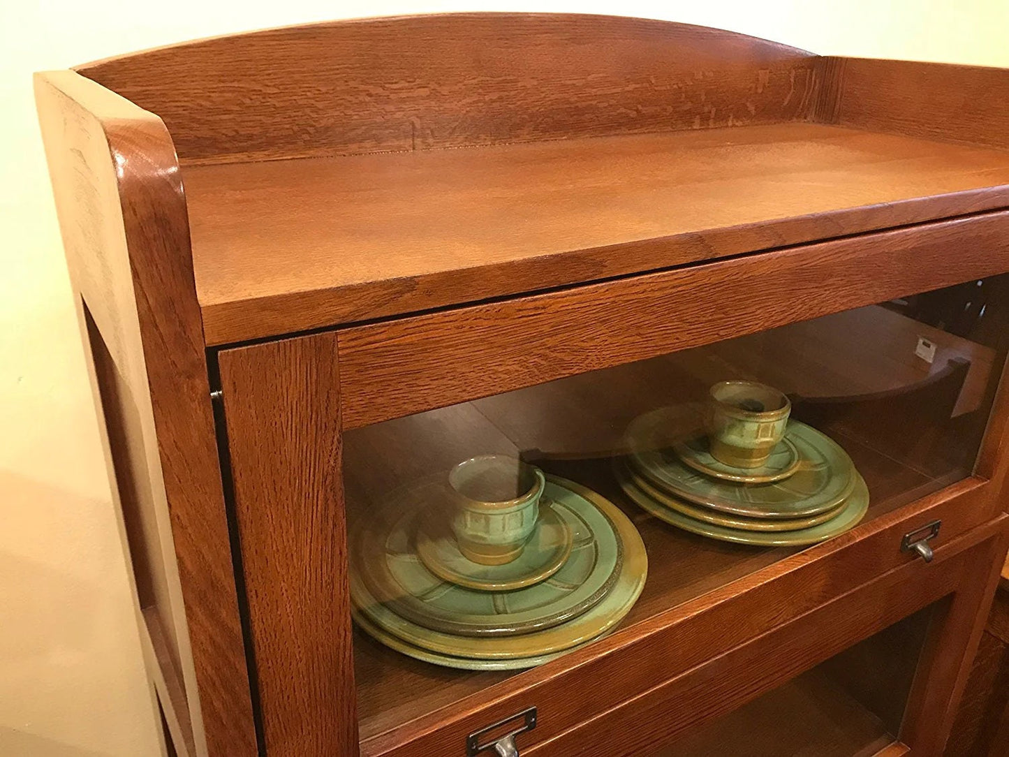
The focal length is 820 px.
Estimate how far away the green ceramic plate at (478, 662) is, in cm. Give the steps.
Edges: (353, 613), (602, 638)
Real size ≈ 15.3 cm
Size in pixels = √((602 − 353)² + (638 − 613)²) = 250 px
Distance from the camera = focal length × real size ÷ size in pixels = 820 × 15.3 ÷ 250 = 50.2 cm
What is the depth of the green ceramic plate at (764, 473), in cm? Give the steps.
Edges: (677, 457), (800, 459)
Real size ≈ 10.3 cm
Size in pixels = √((800 − 677)² + (459 − 457)²) = 123 px
Distance from the camera = focal length × real size ÷ size in pixels = 820 × 10.3 ÷ 123 = 68.7 cm
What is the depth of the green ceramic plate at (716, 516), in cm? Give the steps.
Edges: (619, 472), (845, 506)
Real size ≈ 18.0 cm
Size in pixels = √((845 − 619)² + (506 − 472)²) = 229 px
Distance from the camera = focal length × real size ÷ size in pixels = 820 × 18.0 ÷ 229 = 64.5 cm
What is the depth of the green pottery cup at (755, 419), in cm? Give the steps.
Edges: (748, 381), (748, 468)
Real size ≈ 7.2 cm
Size in pixels = 468 − 381 = 87 px
Distance from the camera = focal length × real size ÷ size in pixels = 820 × 7.2 ÷ 87 = 67.9 cm
